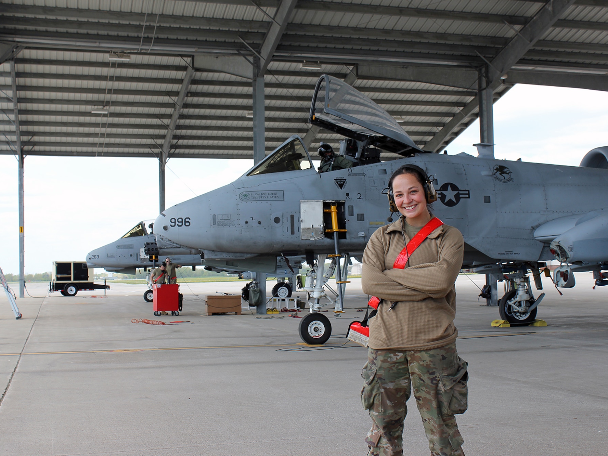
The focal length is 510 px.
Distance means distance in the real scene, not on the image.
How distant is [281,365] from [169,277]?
38.9 feet

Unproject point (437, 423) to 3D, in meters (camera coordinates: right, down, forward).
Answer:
(0.58, 0.85, 2.22)

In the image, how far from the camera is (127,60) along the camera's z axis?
17.0 meters

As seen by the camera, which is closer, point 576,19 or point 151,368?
point 151,368

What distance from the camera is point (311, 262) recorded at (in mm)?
8070

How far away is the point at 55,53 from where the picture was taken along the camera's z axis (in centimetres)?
1759

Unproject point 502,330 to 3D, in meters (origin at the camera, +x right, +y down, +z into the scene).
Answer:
(3.56, 1.85, 9.20)

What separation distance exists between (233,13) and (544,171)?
939 centimetres

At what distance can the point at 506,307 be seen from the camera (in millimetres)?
9845

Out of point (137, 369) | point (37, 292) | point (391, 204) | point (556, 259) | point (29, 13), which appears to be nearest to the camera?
point (391, 204)

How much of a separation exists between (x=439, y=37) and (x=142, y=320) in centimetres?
1179

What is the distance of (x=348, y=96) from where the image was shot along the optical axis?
26.5 ft

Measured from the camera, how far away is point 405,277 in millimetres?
2272

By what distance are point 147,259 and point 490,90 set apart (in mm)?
14322

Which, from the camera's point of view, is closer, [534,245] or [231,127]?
[534,245]

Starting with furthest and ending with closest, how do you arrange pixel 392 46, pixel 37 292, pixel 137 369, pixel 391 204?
pixel 37 292 → pixel 392 46 → pixel 137 369 → pixel 391 204

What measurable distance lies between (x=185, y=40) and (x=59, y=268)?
17.1 m

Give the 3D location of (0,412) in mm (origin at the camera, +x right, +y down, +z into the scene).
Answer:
(-2319, 1407, 3936)

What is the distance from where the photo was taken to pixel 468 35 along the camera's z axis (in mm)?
15825

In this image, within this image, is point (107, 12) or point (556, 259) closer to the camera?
point (556, 259)

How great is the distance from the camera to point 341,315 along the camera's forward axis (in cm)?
1323

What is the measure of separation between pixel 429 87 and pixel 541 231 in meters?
14.1

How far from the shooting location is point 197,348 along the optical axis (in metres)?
7.52
